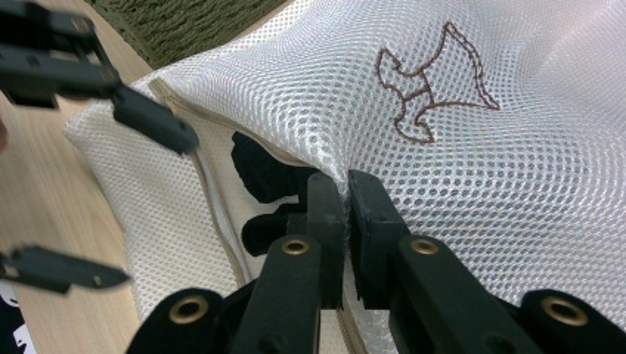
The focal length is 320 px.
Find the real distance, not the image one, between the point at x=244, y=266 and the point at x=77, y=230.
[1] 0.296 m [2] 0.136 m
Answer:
[2]
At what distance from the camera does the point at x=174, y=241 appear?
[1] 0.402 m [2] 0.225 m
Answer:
[2]
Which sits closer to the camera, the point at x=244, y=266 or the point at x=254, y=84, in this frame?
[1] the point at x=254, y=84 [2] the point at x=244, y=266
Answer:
[1]
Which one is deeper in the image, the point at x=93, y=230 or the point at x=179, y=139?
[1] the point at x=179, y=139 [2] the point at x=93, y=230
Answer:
[2]
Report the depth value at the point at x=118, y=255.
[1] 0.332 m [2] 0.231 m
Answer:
[2]
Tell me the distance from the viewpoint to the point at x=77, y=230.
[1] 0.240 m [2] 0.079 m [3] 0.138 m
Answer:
[1]
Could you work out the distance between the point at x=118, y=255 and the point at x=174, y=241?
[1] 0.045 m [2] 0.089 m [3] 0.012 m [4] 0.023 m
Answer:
[1]
